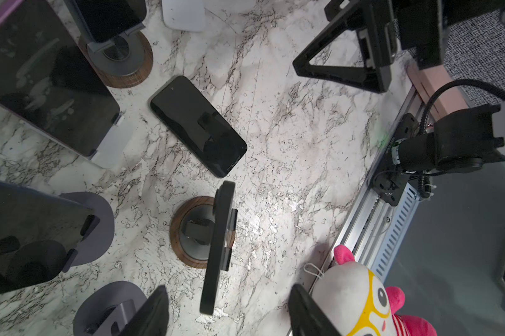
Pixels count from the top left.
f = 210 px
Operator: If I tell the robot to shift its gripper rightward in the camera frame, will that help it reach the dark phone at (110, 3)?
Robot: No.
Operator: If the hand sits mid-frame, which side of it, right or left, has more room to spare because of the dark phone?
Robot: Right.
